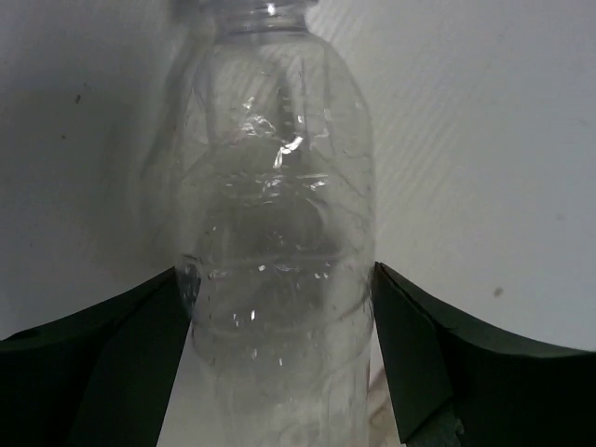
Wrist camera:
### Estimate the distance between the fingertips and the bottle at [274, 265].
0.004 meters.

